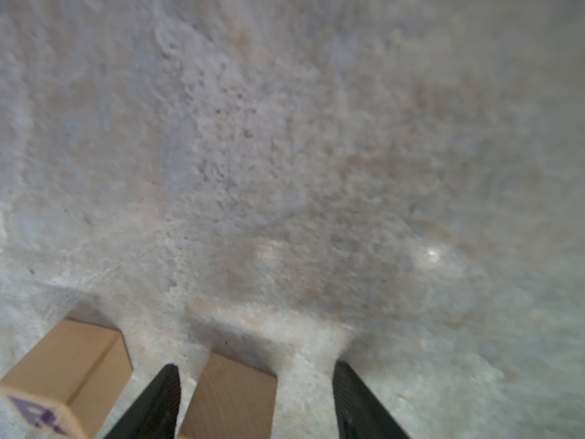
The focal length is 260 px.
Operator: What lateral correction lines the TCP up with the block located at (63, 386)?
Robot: left by 7.0cm
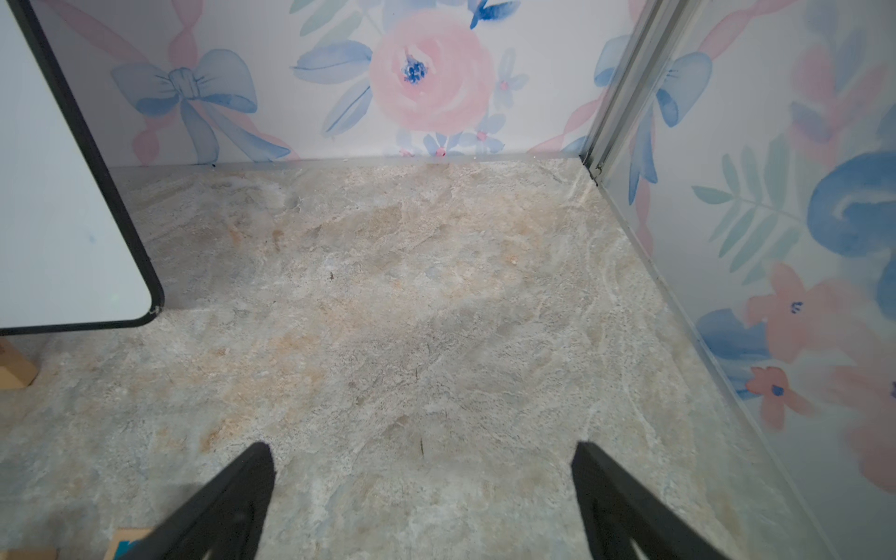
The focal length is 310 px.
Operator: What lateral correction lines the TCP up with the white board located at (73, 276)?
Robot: left by 21.4cm
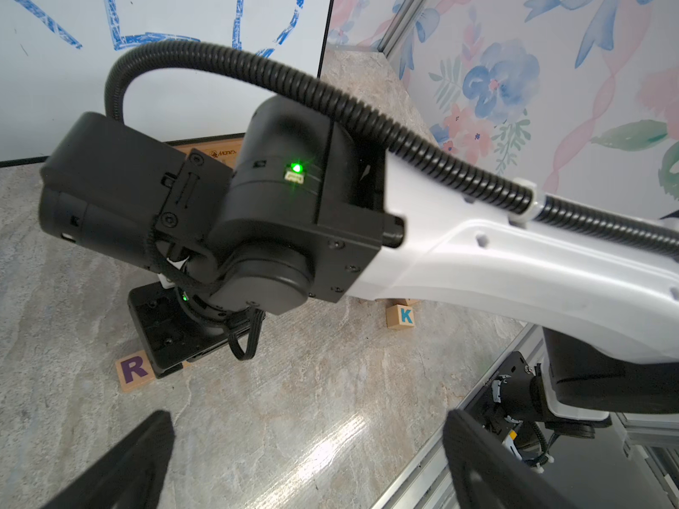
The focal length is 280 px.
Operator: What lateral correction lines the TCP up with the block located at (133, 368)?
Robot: left by 17.0cm
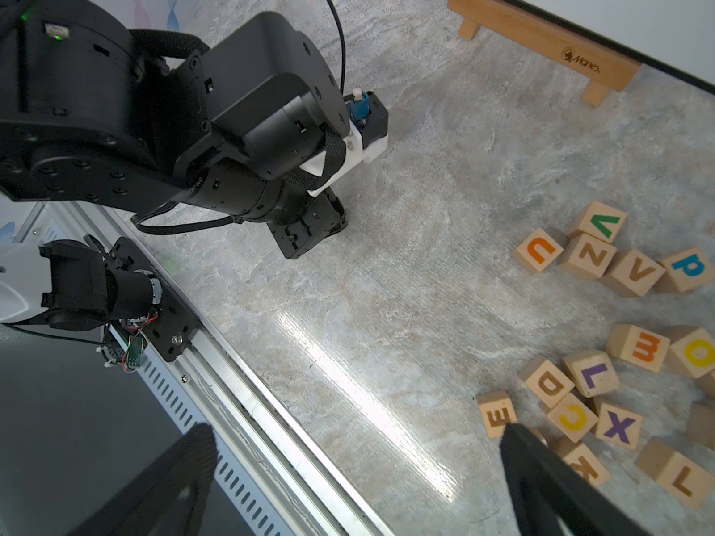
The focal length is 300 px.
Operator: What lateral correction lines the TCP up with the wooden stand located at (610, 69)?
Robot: right by 21.6cm
